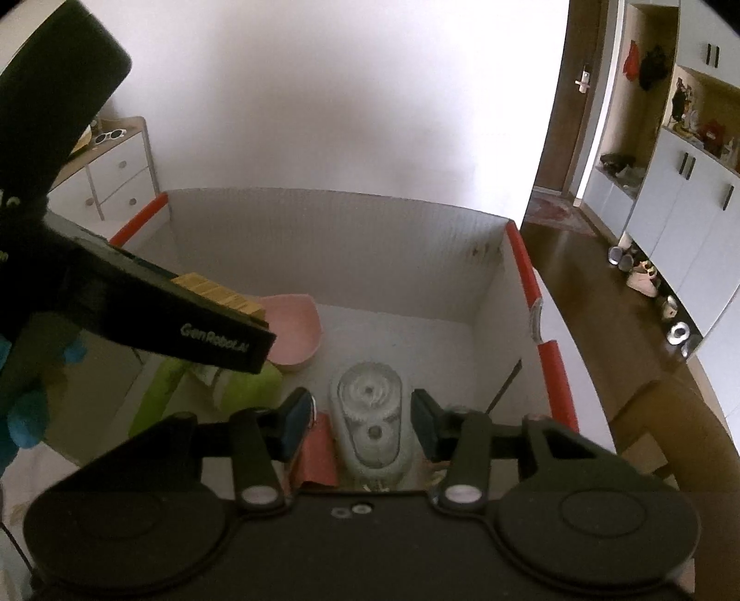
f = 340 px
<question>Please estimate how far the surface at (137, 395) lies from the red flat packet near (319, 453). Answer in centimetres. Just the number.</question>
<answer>15.5</answer>
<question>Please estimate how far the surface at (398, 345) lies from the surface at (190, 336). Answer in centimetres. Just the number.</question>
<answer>18.9</answer>
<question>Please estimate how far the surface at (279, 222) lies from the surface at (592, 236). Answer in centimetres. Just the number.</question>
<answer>243.2</answer>
